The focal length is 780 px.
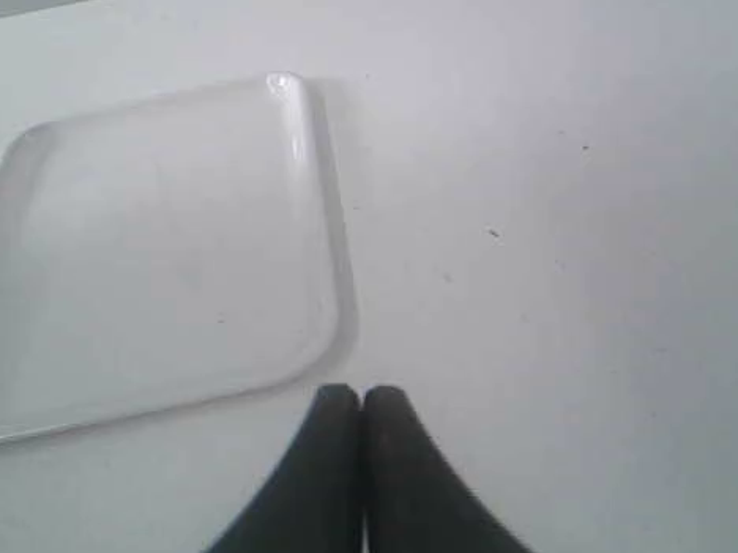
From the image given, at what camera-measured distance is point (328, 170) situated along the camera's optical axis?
0.400m

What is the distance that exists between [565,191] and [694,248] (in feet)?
0.207

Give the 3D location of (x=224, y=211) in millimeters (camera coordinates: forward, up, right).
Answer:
(393, 33, -74)

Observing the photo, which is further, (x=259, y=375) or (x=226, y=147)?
(x=226, y=147)

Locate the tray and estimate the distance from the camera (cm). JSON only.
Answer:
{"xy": [134, 256], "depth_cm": 37.8}

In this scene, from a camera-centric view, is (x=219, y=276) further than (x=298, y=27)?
No

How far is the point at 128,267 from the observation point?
37.2cm

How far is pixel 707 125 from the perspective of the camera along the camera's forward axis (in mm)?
381

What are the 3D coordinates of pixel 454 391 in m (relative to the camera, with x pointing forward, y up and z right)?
(0.288, -0.042, 0.031)

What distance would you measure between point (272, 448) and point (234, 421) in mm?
19

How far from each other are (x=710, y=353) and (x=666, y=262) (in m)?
0.047

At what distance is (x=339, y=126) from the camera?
1.402ft

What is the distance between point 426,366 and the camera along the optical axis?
0.298 m

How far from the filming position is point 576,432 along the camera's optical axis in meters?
0.271

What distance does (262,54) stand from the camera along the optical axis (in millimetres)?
507

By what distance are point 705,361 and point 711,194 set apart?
0.095m

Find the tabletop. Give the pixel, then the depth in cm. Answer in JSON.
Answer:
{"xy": [639, 289], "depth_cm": 31.2}

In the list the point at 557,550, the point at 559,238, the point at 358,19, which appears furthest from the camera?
the point at 358,19

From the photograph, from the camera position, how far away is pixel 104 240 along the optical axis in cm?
39.1
